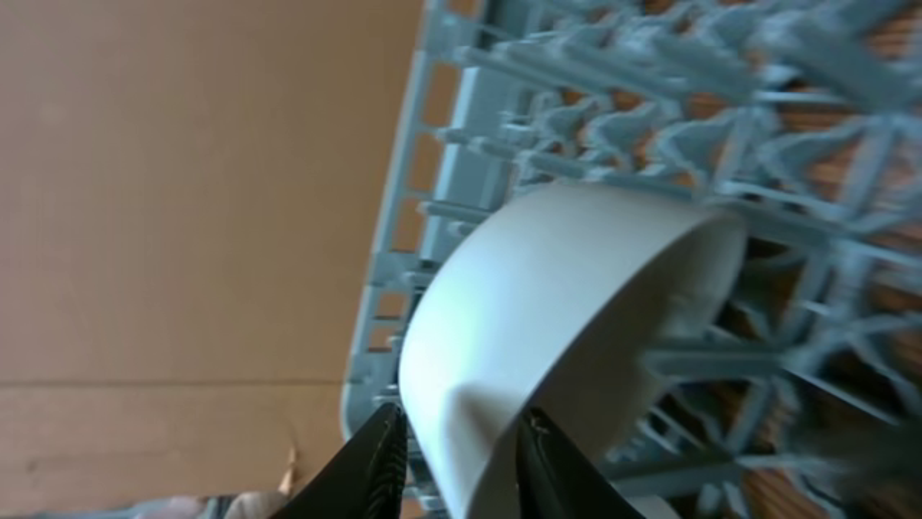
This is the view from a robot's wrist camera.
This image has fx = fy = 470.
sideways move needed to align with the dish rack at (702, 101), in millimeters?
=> Estimate: 123 mm right.
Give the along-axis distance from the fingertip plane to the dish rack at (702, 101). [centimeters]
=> I'd say 17.8 cm.
